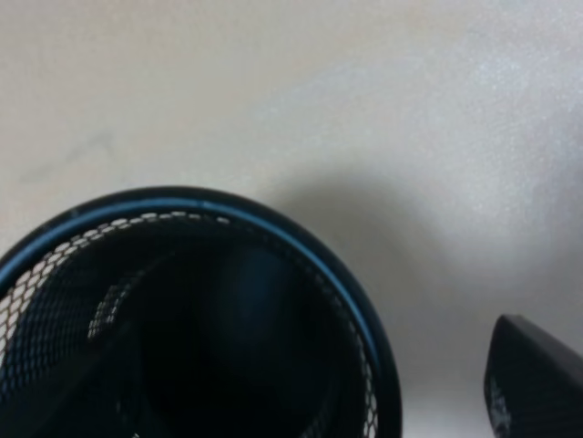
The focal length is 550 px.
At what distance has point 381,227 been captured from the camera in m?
0.187

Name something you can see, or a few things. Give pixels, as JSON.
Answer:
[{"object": "cup", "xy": [183, 319]}]

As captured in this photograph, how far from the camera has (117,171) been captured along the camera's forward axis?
18.9 centimetres

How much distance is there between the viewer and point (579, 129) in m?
0.190

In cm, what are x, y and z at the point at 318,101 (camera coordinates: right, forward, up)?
(1.0, 20.0, 4.1)

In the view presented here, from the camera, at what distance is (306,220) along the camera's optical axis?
187 millimetres

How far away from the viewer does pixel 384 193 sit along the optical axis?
19.0 centimetres

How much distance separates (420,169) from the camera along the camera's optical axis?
0.192m

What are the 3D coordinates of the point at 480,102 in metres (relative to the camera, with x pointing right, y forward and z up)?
(0.066, 0.194, 0.039)

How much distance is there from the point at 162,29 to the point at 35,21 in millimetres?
46

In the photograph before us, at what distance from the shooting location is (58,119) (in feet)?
0.635

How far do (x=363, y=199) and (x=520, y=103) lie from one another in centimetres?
6.4

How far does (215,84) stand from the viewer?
0.200 metres

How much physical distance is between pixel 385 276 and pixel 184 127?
0.086 meters
